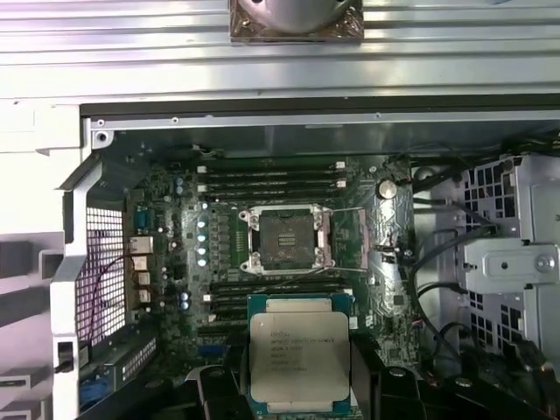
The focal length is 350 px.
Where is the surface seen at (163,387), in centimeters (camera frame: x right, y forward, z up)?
(-3.4, 9.9, -5.0)

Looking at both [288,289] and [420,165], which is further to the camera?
[420,165]

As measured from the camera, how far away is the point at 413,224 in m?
0.387

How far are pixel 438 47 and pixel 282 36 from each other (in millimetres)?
191

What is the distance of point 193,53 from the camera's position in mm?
409

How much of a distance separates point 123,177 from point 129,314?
0.142 m

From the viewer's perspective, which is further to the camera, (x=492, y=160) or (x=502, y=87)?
(x=502, y=87)

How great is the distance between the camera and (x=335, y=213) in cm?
38.6

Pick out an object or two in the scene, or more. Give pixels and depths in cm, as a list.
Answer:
- cpu (300,350): 14.3 cm
- dark square socket (287,238): 38.0 cm

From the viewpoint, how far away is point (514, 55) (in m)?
0.418

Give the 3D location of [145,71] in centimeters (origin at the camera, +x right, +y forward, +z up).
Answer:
(-15.8, 40.5, 16.9)

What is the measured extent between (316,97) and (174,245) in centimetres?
22.1

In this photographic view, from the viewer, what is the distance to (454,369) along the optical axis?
387 millimetres

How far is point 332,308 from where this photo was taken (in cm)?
15.0

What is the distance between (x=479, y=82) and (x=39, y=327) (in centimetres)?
58.7

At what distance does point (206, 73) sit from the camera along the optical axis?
40.8cm

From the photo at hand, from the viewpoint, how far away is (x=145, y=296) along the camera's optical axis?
0.360 m

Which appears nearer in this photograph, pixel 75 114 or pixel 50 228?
pixel 75 114
